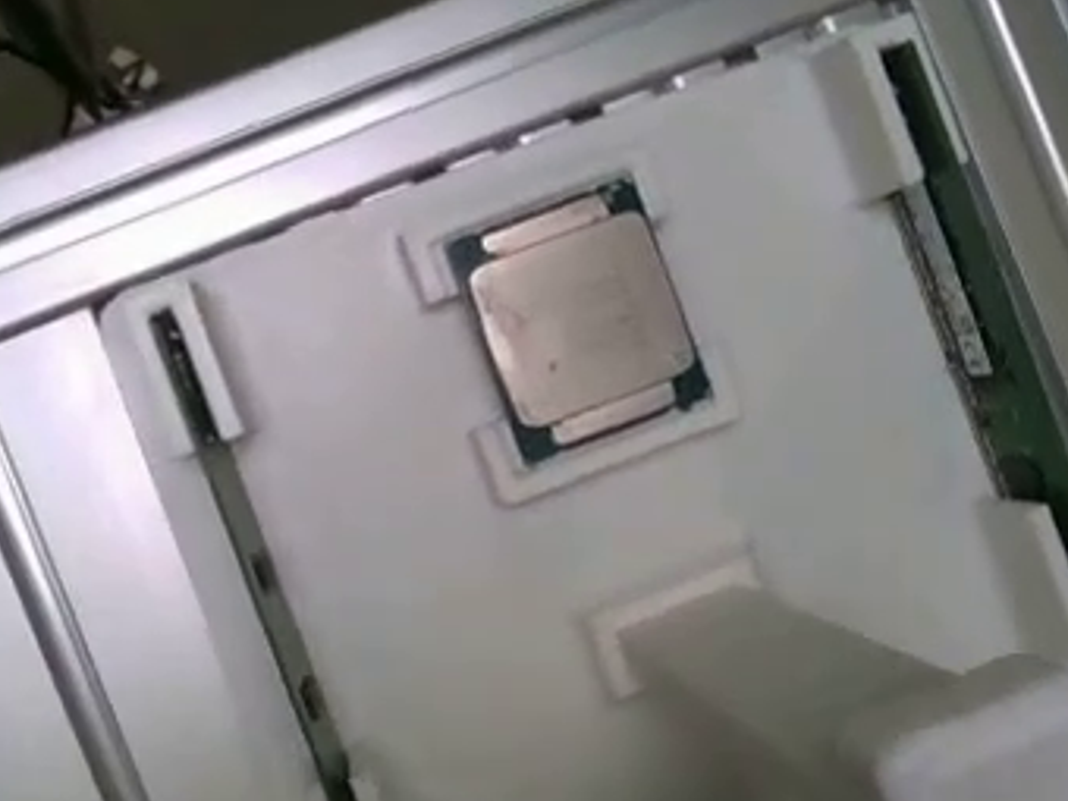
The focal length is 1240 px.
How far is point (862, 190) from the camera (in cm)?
28.4
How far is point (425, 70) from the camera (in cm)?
29.3
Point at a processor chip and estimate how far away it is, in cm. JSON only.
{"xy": [588, 343], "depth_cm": 27.1}
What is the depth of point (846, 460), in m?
0.28
